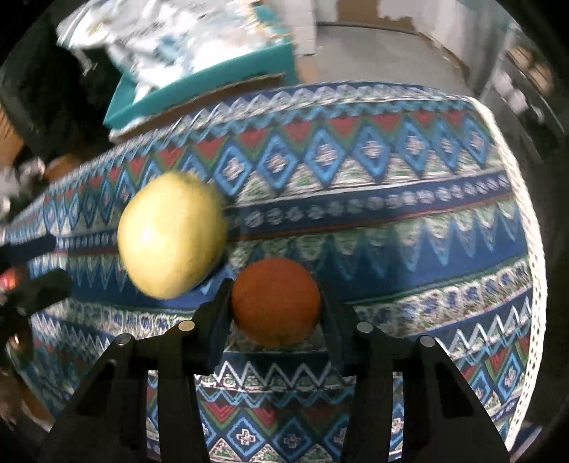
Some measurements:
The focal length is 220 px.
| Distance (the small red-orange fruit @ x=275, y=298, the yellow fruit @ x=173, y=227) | 62 millimetres |
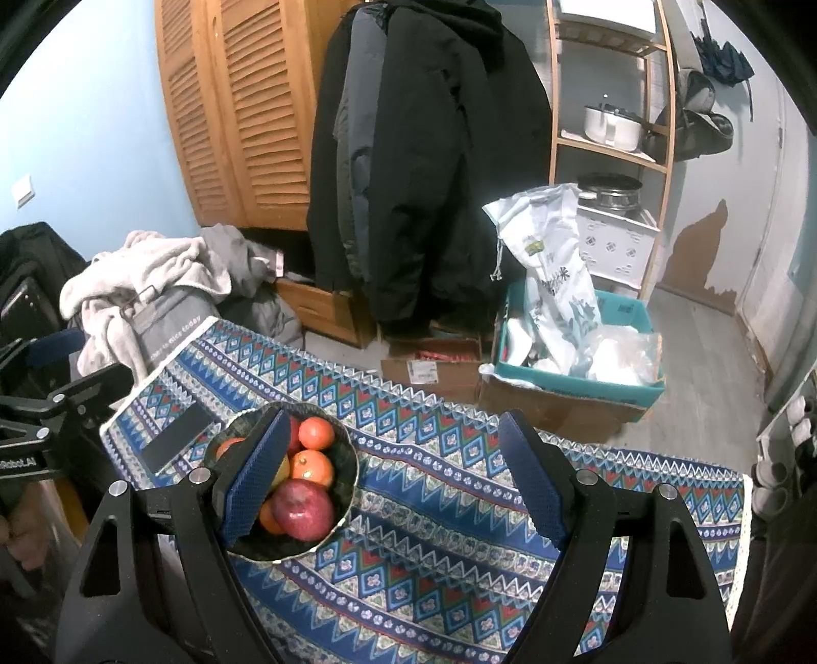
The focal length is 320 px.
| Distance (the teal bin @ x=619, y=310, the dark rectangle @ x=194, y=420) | 930 millimetres |
